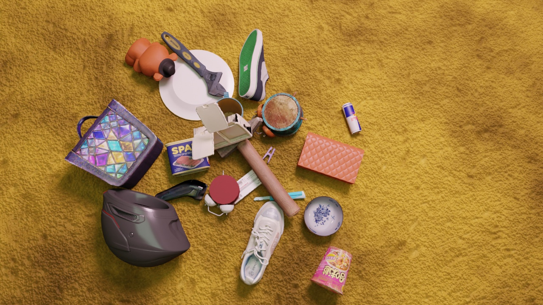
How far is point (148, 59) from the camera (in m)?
1.10
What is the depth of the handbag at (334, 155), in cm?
114.8
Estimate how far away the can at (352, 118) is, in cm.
118.9
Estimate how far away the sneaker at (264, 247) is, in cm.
107.9
